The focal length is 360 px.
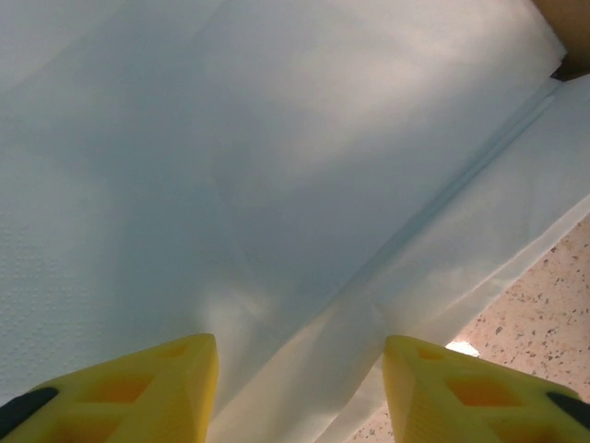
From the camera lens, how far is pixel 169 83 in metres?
0.10

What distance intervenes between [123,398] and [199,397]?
16 millimetres

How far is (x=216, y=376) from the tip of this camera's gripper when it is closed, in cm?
2.3

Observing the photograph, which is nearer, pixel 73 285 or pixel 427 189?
pixel 73 285

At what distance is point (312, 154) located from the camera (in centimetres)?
10.6

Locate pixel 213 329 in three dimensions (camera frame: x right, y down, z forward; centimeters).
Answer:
(-2.4, 3.1, 10.4)

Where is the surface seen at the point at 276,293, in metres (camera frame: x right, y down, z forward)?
(-0.006, 0.023, 0.112)

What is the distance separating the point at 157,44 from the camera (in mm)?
98

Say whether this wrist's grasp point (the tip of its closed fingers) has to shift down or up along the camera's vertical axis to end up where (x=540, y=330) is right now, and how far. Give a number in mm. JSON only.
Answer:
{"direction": "down", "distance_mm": 24}

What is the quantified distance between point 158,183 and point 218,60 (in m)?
0.04

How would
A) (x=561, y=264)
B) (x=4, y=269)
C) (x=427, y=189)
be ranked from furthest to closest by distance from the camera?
(x=561, y=264) > (x=427, y=189) > (x=4, y=269)

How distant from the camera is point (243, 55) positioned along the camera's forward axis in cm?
10.1

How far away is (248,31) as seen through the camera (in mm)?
100

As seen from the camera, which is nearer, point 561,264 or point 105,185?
point 105,185

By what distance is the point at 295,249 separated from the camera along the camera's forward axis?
112mm

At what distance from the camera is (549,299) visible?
0.18m

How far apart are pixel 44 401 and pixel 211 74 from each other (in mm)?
84

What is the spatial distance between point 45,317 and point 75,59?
0.07m

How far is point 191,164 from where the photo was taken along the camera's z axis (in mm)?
102

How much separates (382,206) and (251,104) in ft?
0.17

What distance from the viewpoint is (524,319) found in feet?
0.61

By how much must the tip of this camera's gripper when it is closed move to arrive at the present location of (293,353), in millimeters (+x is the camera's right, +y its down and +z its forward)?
(-2, 8, 20)

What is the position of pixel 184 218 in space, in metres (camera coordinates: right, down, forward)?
(-0.031, -0.001, 0.100)

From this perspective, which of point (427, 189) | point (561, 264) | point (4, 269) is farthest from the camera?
point (561, 264)

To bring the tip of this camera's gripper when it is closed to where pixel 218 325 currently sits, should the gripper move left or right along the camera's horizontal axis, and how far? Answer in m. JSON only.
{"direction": "left", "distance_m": 0.023}

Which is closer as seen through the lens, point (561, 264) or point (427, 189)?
point (427, 189)

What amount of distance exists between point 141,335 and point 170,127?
0.06 meters
